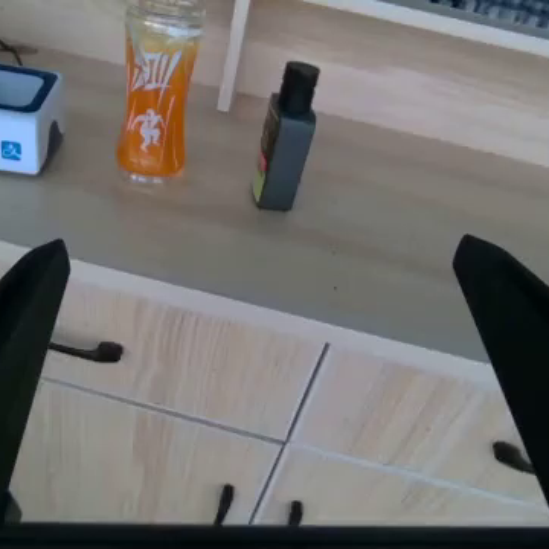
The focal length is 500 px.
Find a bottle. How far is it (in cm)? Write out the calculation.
Pixel: (288, 122)
Edge pixels: (268, 210), (305, 63)
Apparent size = sqrt((305 - 268)^2 + (210 - 63)^2) = 152 px
Physical size: about 13.6 cm
Depth = focal length * physical size / apparent size = 500 * 13.6 / 152 = 44.7 cm
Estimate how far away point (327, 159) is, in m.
0.627
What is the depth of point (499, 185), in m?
0.664
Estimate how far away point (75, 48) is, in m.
0.767
